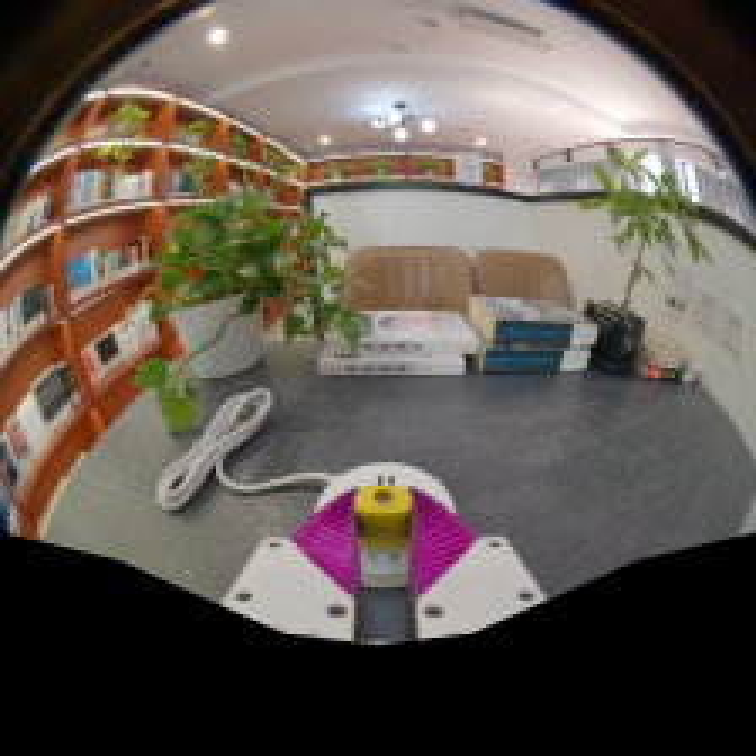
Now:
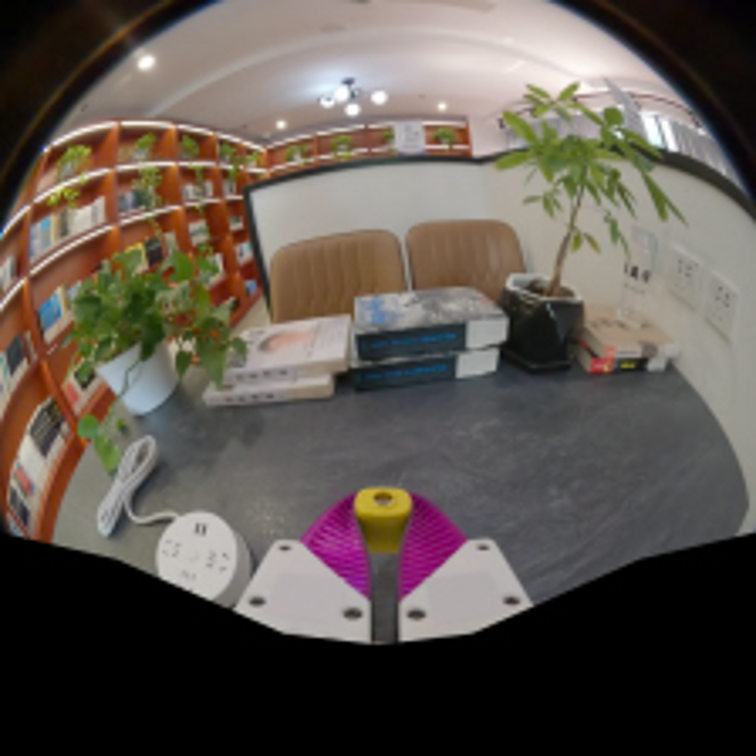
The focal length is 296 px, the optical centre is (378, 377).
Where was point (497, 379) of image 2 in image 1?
[587, 375]
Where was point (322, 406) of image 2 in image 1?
[455, 381]
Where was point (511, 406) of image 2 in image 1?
[604, 393]
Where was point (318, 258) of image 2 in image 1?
[396, 264]
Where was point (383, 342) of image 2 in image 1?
[514, 330]
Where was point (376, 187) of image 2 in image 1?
[435, 211]
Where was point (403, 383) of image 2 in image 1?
[521, 369]
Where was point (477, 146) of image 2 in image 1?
[511, 184]
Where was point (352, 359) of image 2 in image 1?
[488, 342]
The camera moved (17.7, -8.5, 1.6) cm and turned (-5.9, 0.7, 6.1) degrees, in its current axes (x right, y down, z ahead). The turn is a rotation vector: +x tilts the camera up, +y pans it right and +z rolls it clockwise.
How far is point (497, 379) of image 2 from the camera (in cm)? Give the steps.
Same point in image 1: (587, 375)
Lens distortion: too large to triangulate
Depth by eye ≈ 38.9 cm
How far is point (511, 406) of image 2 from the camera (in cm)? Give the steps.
Same point in image 1: (604, 393)
Lens distortion: too large to triangulate
Depth by eye ≈ 34.2 cm
